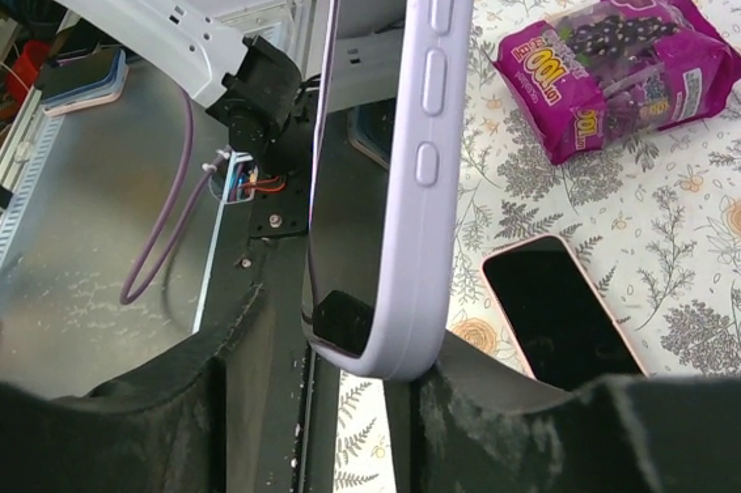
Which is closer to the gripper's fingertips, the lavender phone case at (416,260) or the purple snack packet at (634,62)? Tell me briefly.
The lavender phone case is closer.
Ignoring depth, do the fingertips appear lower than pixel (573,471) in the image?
No.
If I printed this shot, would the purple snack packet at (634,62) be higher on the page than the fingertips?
Yes.
